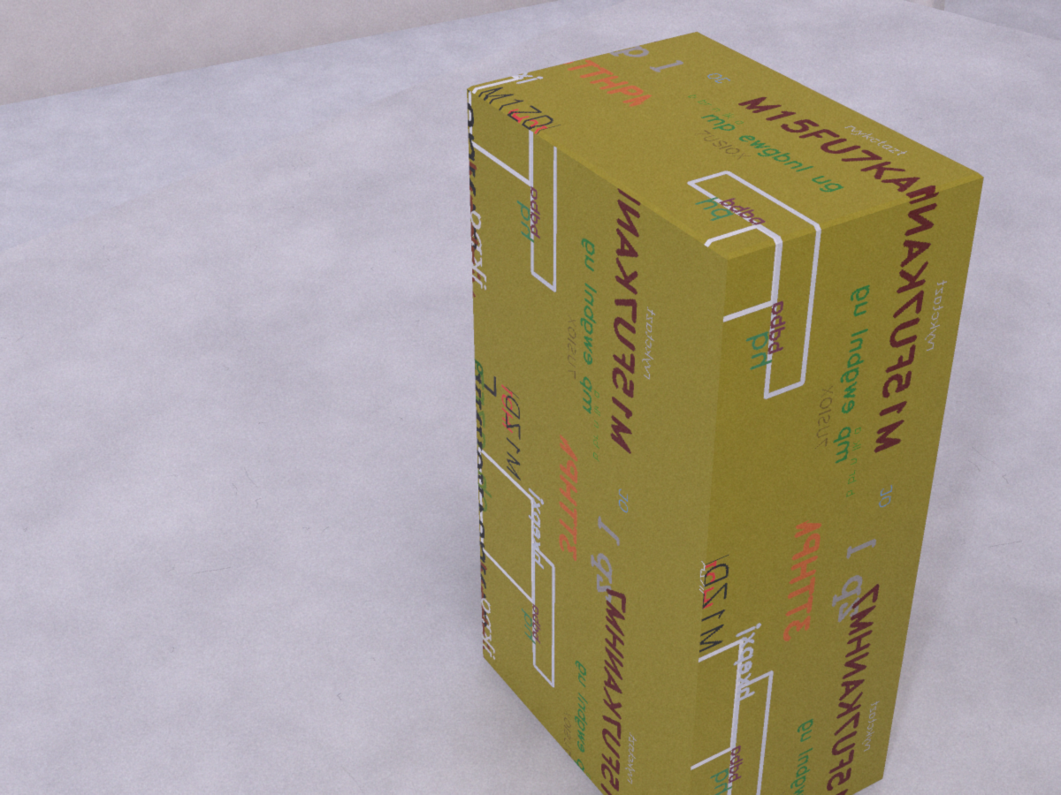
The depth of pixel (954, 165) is three hundred six millimetres.
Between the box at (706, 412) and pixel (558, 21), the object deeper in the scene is pixel (558, 21).
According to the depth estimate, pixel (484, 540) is four hundred six millimetres from the camera.
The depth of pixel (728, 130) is three hundred twenty millimetres.
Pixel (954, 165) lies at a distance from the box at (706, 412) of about sixty-nine millimetres.
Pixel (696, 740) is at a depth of three hundred forty-two millimetres.
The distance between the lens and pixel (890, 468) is three hundred thirty-three millimetres.
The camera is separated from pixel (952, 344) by three hundred twenty-four millimetres.
